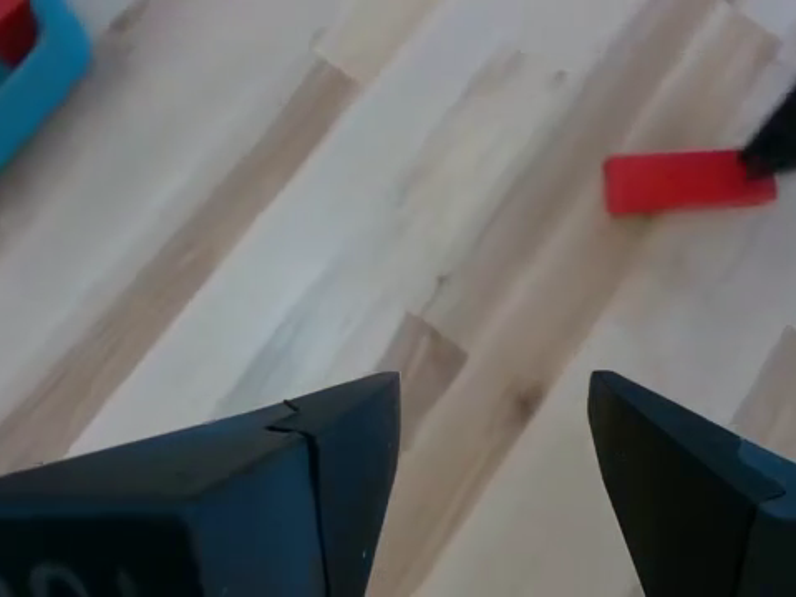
Question: Suppose the planner flips the frame vertically. Which side, left or right, holds the red block at (657, 183)?
Answer: right

Question: Does the left side of the frame lie nearer to the red block at (657, 183) than the right side does?
Answer: no

